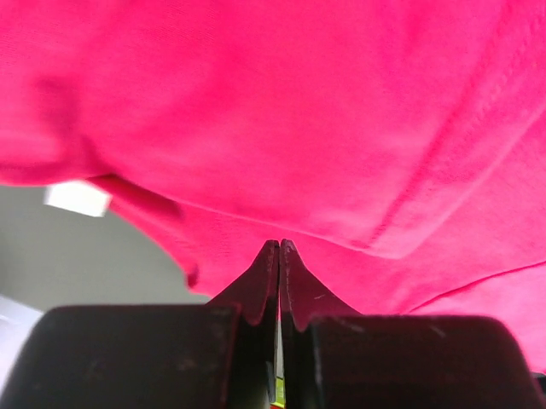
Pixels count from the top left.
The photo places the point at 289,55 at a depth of 108mm.
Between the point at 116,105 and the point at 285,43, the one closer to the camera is the point at 285,43.
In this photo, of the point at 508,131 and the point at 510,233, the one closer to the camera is the point at 508,131.
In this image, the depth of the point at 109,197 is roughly 173mm.
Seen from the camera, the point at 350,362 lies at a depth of 30mm.
